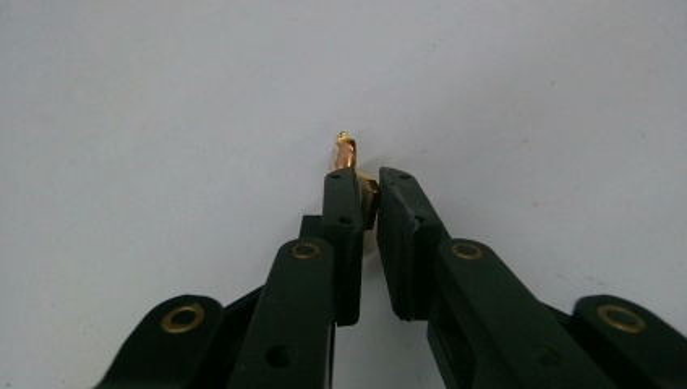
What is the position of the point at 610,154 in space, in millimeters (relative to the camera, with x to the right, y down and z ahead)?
(86, -13, 111)

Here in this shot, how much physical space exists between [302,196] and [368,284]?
42 mm

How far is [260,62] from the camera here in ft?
0.537

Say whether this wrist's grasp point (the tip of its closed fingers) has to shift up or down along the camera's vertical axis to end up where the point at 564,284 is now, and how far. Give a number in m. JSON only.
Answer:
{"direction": "down", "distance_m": 0.020}

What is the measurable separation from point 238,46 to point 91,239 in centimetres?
11.3

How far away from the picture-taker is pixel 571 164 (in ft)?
0.373

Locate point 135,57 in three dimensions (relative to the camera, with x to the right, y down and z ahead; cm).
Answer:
(-11.2, -7.4, 18.9)

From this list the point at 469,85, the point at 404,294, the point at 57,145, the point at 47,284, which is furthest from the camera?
the point at 57,145

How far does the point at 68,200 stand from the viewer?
168 millimetres

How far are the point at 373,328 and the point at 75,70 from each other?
8.54 inches

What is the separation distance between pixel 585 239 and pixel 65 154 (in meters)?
0.231

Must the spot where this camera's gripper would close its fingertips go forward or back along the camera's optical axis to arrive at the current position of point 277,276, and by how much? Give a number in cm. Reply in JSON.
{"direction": "back", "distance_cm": 4.7}

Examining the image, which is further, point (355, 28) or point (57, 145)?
point (57, 145)

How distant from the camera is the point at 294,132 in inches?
5.75

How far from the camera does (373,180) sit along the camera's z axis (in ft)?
0.383

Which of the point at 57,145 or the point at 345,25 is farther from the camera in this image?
the point at 57,145

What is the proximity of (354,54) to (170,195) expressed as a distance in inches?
3.95

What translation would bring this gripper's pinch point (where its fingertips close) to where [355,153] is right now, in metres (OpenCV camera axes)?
(-0.005, -0.022, 0.022)

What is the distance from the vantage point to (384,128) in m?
0.136

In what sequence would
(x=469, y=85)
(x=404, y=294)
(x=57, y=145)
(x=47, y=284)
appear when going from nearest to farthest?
(x=404, y=294) → (x=469, y=85) → (x=47, y=284) → (x=57, y=145)

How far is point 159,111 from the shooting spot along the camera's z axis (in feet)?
0.562

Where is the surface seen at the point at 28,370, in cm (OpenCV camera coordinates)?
(-12.8, 7.2, 14.3)

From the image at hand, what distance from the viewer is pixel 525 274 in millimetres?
107

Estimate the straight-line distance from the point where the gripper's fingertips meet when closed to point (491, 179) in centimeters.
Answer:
4.2

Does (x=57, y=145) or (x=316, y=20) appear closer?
(x=316, y=20)

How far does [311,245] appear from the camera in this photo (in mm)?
75

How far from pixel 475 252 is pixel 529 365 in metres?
0.028
